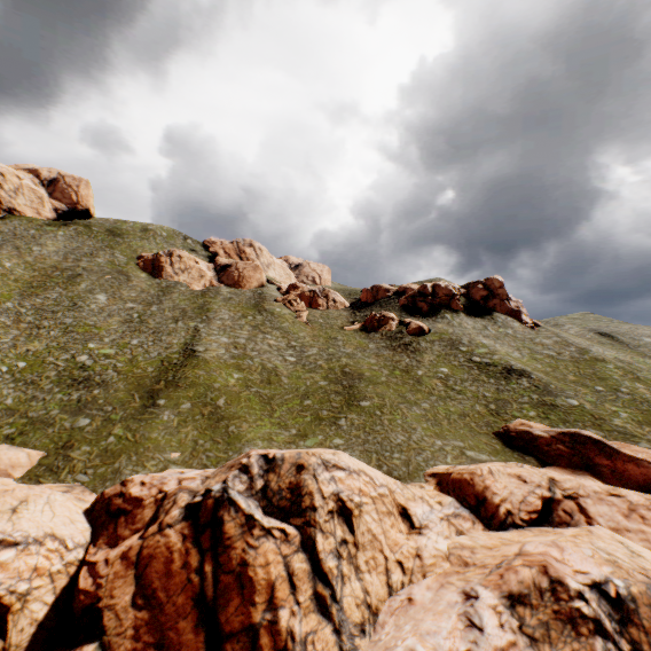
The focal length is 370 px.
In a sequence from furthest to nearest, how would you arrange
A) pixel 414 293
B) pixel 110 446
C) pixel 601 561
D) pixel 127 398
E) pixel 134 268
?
pixel 134 268 > pixel 414 293 > pixel 127 398 > pixel 110 446 > pixel 601 561

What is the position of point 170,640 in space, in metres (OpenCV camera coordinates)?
(-6.65, 13.57, 16.22)

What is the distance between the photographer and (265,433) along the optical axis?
34.3 m

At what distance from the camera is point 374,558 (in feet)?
63.2

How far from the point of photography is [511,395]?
138 feet

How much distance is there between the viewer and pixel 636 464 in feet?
91.8

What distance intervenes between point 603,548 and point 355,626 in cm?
1243

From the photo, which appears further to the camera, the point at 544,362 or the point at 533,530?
the point at 544,362

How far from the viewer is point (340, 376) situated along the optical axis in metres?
46.3

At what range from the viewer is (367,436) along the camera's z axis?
111 ft

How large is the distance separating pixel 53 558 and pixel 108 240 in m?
75.9

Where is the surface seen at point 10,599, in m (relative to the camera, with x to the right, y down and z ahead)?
(-14.08, 12.33, 17.14)

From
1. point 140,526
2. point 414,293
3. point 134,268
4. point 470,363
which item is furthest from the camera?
point 134,268

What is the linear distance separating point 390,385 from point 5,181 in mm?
88396

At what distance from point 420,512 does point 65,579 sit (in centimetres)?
1944

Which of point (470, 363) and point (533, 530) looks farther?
point (470, 363)

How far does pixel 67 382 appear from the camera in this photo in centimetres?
4048

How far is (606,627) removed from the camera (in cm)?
1408

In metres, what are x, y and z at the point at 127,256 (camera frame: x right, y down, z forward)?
(-40.82, -14.33, 77.44)

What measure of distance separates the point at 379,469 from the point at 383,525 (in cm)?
910

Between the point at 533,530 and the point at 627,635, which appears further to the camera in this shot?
the point at 533,530

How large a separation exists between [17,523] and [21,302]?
4497 cm

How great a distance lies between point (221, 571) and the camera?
17.3 meters
